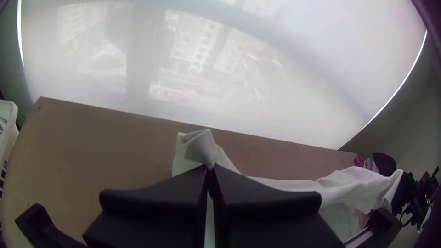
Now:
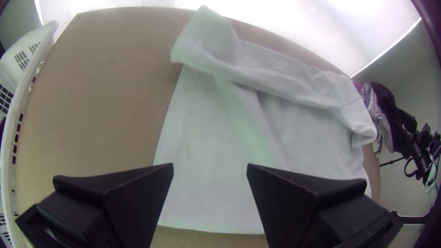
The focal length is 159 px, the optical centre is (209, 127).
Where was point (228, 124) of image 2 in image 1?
out of view
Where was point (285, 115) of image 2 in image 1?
out of view
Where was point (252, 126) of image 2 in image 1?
out of view
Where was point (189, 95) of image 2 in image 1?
out of view
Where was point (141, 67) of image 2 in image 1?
hidden
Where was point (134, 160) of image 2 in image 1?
out of view
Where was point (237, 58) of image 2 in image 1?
hidden
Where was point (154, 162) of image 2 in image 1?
out of view
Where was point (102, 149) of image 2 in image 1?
out of view
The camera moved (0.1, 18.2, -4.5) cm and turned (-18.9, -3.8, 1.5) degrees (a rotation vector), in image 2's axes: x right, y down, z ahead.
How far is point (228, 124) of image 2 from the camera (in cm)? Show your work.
In image 1: out of view, so can't triangulate
Depth ≈ 22.5 cm
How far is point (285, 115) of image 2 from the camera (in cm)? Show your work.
In image 1: out of view, so can't triangulate
Depth ≈ 26.4 cm
